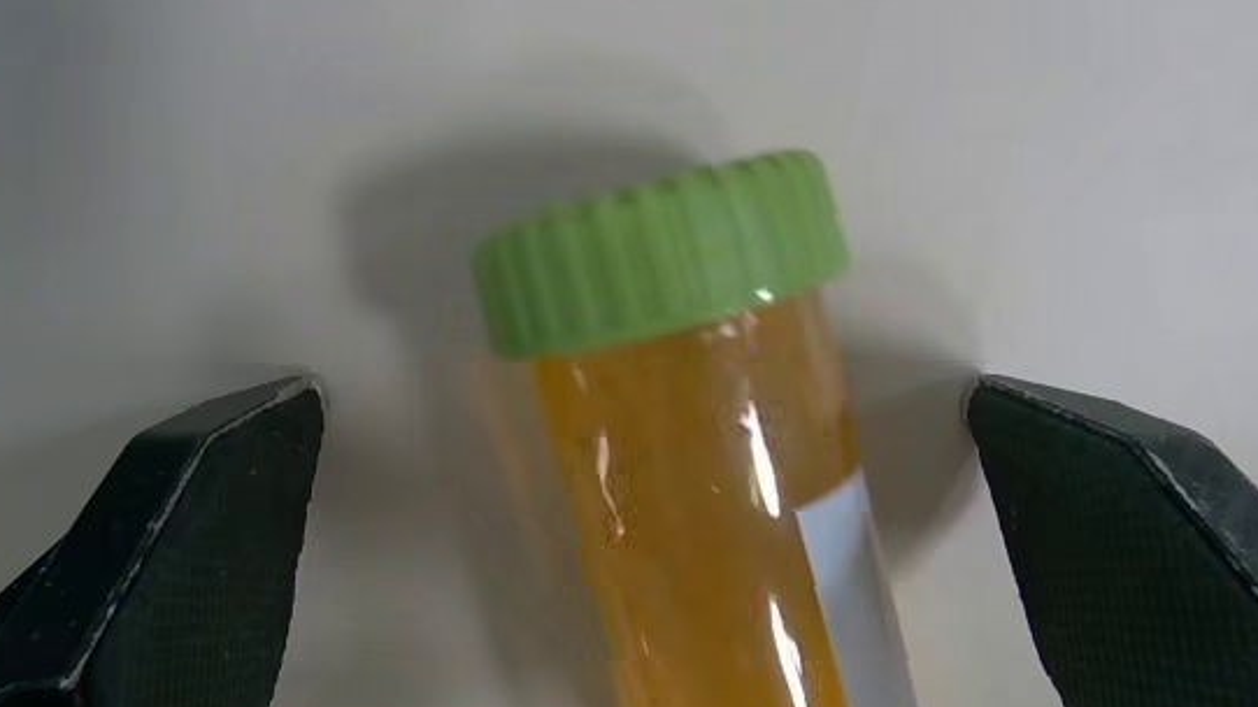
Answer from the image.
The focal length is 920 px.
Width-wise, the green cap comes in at 1.3 centimetres.
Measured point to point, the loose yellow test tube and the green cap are 3.0 centimetres apart.
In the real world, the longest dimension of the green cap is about 3.5 centimetres.
